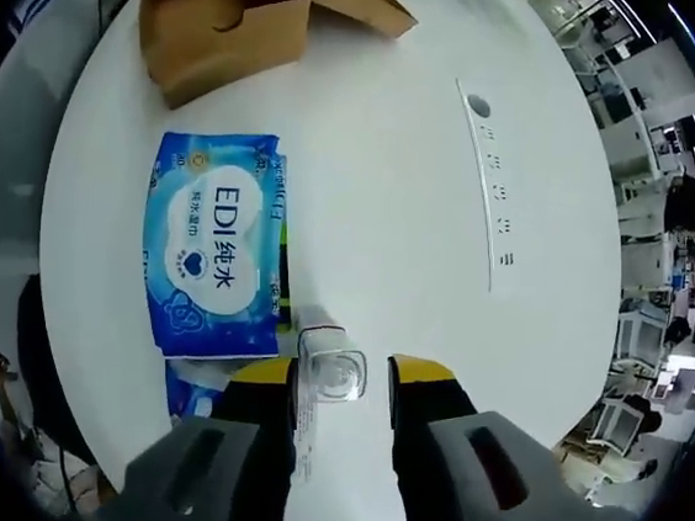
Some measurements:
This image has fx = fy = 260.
the spot at 478,392 depth value = 27.2cm
excess range of the spot at 205,306 relative to the spot at 402,367 = 6.8cm
closer one (the spot at 404,191, the spot at 491,59) = the spot at 404,191
straight-line distance the spot at 205,306 to the spot at 404,191 = 20.7cm
